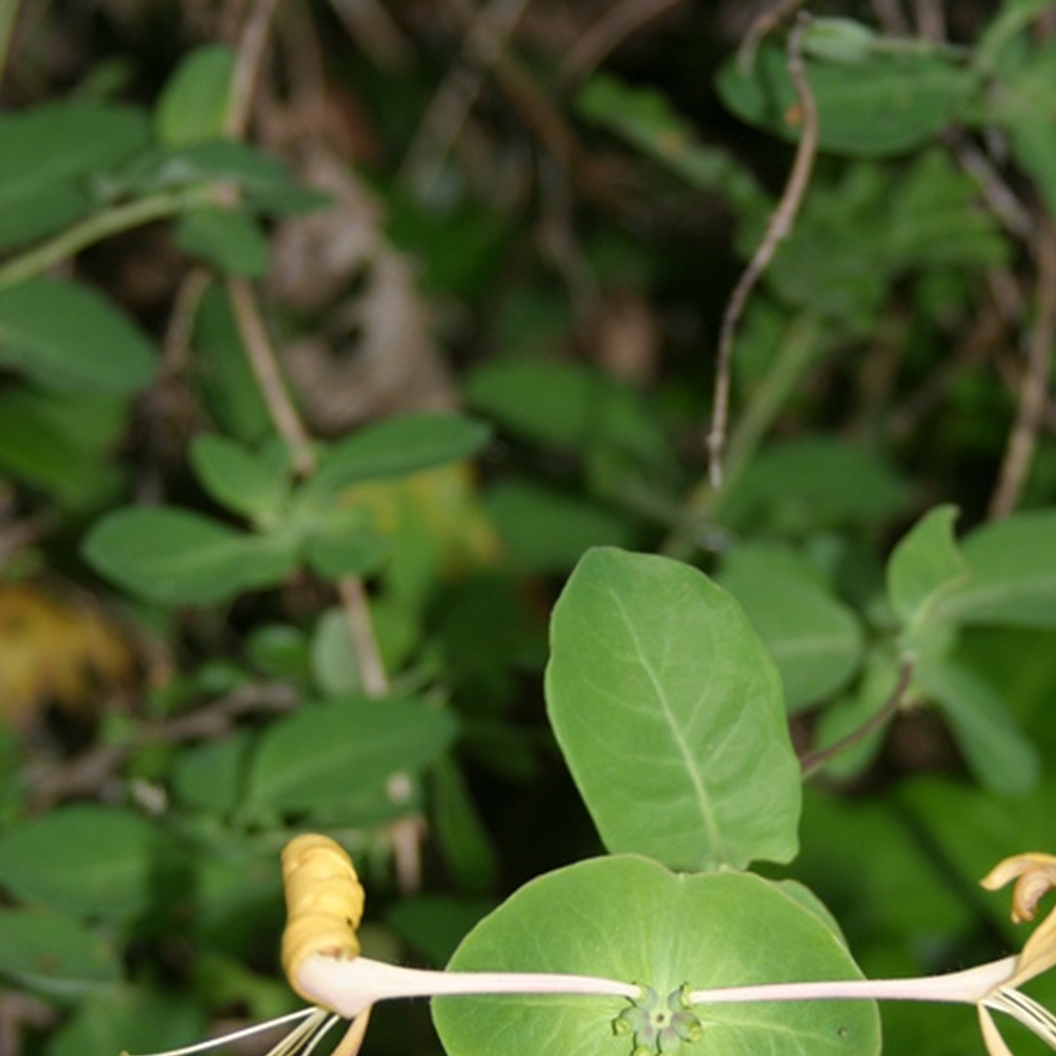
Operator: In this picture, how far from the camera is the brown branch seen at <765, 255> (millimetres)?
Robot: 361
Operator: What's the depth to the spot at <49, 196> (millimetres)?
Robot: 389
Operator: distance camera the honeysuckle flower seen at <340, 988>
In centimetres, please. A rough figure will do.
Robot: 24
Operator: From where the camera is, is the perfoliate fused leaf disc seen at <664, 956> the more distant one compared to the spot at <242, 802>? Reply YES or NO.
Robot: NO
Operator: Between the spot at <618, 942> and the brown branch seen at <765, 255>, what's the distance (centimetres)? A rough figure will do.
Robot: 13
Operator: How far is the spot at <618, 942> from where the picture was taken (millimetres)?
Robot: 269
